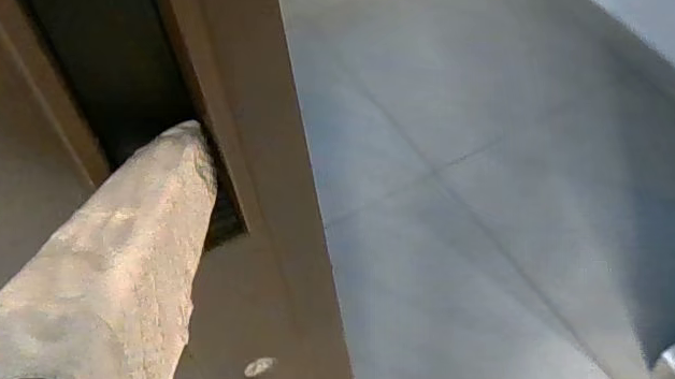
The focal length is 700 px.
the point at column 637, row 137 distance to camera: 1.38 m.
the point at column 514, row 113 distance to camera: 1.46 m.
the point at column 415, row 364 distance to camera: 1.17 m.
